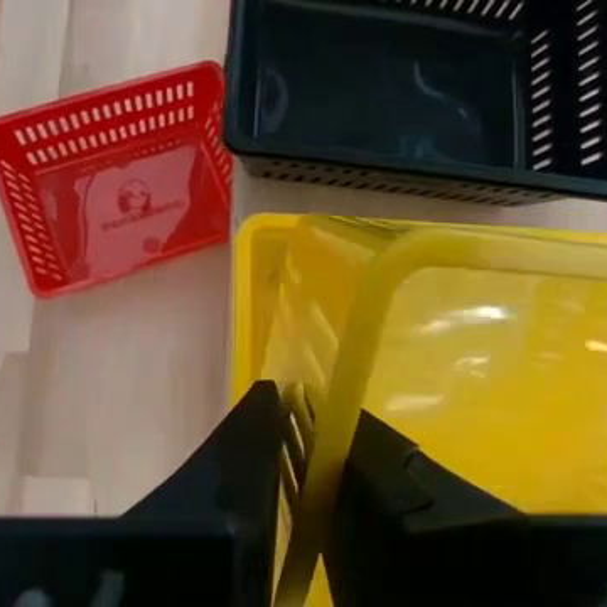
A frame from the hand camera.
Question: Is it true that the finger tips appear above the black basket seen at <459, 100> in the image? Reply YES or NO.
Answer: NO.

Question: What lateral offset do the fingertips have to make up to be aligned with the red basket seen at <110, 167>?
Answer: Should be 10.5 cm left.

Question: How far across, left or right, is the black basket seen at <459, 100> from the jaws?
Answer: It's 8.9 cm right.

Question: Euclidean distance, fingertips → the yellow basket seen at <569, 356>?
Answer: 9.6 cm in a straight line.

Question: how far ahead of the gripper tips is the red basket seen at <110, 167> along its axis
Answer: 30.0 cm.

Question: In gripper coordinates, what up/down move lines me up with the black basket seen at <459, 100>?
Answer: You'd move 5.7 cm up.

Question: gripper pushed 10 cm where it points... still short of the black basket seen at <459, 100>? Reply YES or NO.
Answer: YES.

